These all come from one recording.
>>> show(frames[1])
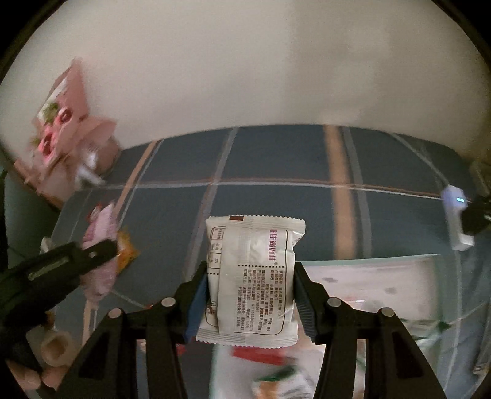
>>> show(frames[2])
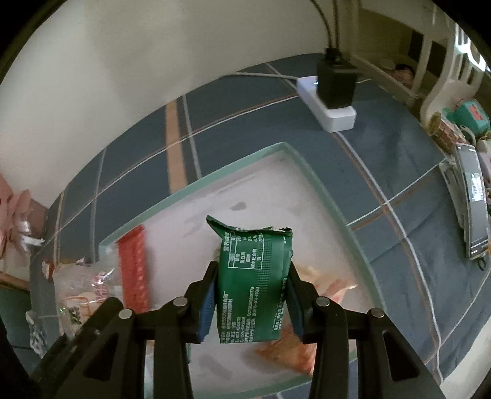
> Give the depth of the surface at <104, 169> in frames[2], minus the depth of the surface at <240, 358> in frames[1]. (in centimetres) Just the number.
14.4
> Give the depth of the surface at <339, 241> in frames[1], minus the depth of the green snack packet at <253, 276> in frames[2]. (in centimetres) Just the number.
12.2
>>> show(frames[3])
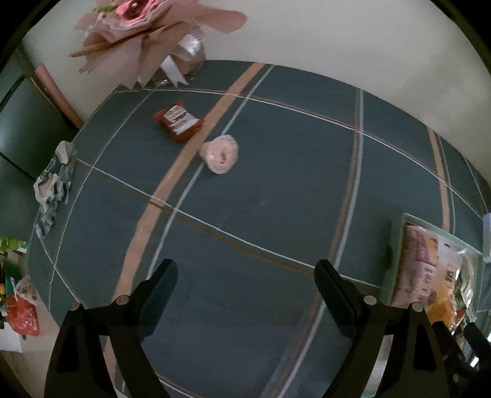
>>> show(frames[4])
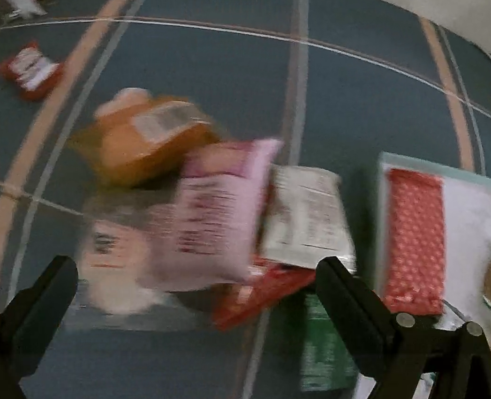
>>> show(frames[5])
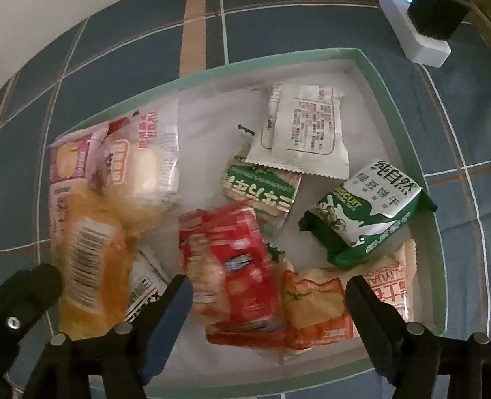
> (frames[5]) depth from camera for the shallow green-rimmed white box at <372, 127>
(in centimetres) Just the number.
17.4
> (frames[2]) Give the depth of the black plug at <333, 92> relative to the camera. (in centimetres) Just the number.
17.9
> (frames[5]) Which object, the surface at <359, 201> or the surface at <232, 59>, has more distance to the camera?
surface at <232, 59>
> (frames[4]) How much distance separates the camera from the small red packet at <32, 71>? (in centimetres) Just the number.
20.7
